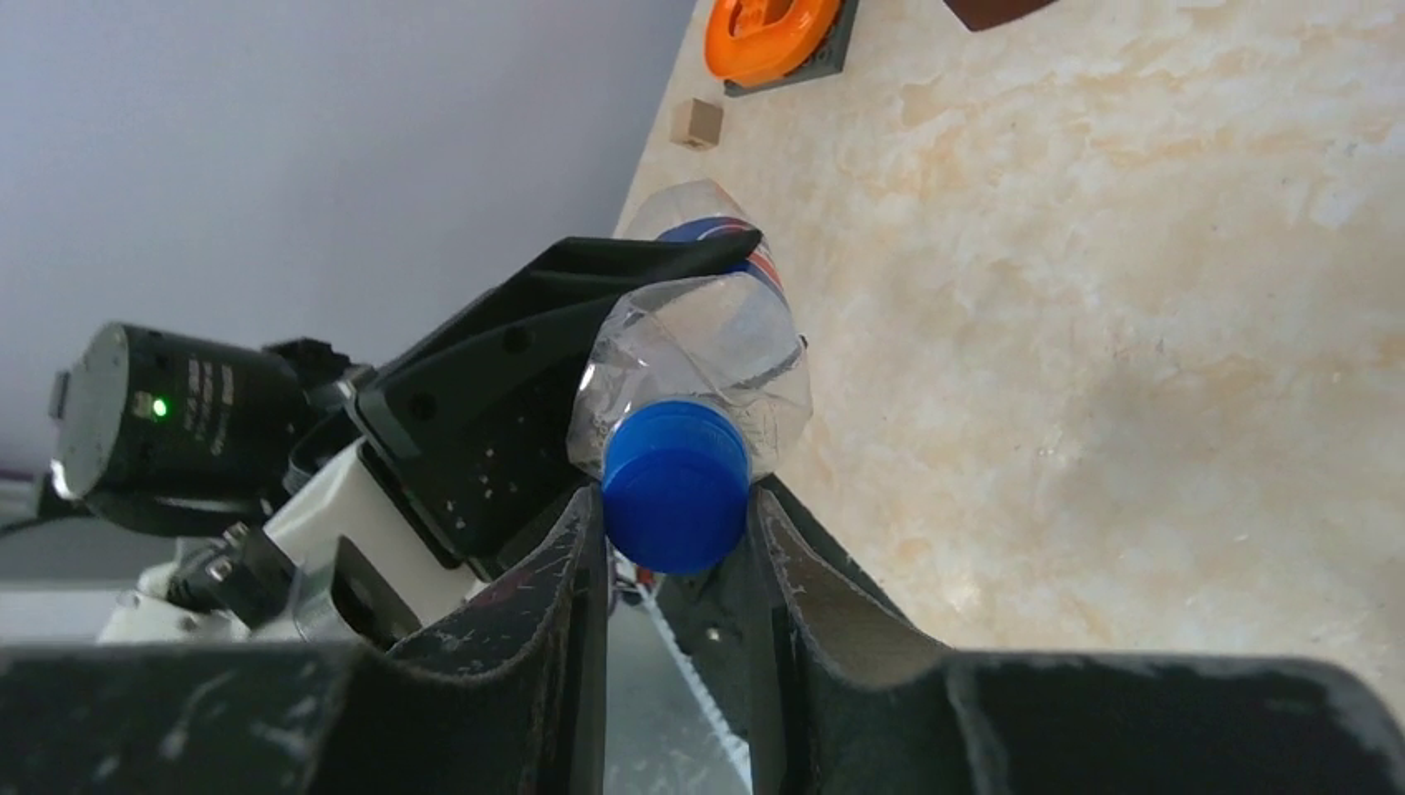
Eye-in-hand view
[request] How wide do my fingers need to spread to hold the blue cap?
[reply] My estimate is 3 cm.
[request] How far is the blue cap from where the picture was taken?
[reply] Approximately 14 cm.
